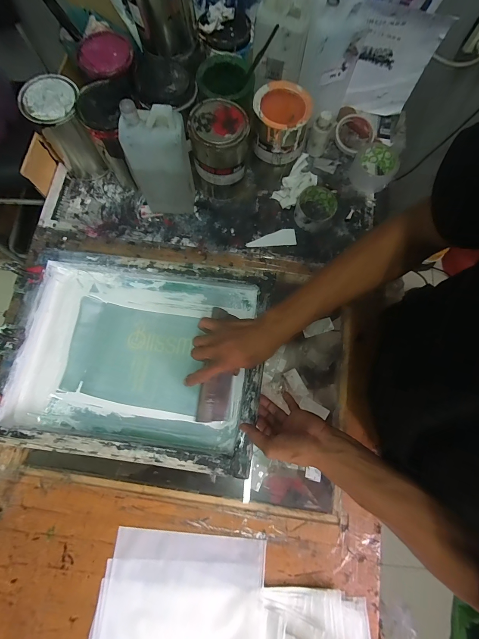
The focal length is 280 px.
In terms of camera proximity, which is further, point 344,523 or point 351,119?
point 351,119

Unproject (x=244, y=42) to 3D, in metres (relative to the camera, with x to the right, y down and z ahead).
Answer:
(0.011, -0.535, 0.541)

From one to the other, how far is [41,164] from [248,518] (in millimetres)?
806

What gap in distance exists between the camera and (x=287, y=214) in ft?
2.01

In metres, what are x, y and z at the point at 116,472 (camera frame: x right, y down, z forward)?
(-0.218, 0.273, 0.511)

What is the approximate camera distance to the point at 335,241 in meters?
0.61

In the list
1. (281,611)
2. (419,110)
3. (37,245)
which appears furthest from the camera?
(419,110)

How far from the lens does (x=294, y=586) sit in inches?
18.14

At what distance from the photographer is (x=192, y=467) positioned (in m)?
0.46

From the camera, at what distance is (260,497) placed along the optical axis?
500mm

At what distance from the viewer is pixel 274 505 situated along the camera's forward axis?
19.58 inches

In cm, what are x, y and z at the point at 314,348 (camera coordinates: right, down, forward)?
(15.1, 5.7, 55.9)

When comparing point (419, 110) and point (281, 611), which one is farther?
point (419, 110)

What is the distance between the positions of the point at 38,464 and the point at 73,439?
0.379 ft

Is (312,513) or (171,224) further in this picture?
(171,224)

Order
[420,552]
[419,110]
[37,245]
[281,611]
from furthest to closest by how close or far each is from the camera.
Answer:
[419,110] → [37,245] → [281,611] → [420,552]

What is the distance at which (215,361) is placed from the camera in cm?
42.2

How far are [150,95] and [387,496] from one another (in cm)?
70.3

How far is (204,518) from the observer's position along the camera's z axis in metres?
0.49

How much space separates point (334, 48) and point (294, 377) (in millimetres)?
615

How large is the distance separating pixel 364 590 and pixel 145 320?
1.964 ft

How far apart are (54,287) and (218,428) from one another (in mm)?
417

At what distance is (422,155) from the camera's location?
0.96m
